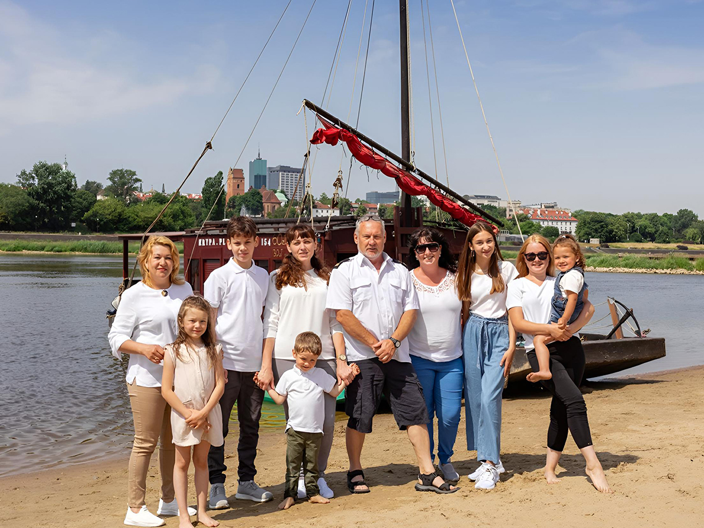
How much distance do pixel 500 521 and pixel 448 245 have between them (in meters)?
2.03

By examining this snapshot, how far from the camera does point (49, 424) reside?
35.7 feet

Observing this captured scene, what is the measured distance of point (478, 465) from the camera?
6.50 m

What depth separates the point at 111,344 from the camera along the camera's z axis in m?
4.86

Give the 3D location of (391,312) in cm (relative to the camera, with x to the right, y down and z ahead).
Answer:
(29, 35, 525)

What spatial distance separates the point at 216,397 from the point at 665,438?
501 centimetres

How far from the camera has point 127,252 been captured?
17.7m

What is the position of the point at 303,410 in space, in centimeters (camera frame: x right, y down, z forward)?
(-35, 106, 520)

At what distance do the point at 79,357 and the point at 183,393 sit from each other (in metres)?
14.9

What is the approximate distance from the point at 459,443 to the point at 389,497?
253 centimetres

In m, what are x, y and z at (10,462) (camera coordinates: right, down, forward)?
(-4.10, 2.38, 8.67)

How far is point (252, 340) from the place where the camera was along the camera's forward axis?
205 inches

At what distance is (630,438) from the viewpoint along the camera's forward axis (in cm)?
754

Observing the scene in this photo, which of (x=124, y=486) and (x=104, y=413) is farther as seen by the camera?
(x=104, y=413)

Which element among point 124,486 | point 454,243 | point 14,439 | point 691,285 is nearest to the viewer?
point 124,486

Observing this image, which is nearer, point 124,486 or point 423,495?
point 423,495

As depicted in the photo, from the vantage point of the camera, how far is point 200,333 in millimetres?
4716

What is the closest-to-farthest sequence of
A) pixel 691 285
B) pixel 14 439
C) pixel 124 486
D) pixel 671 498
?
pixel 671 498
pixel 124 486
pixel 14 439
pixel 691 285

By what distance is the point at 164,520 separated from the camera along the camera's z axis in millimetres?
5088

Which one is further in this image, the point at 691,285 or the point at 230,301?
the point at 691,285

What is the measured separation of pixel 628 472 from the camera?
589 centimetres

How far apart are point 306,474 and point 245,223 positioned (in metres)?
1.93

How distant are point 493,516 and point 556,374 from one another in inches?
48.8
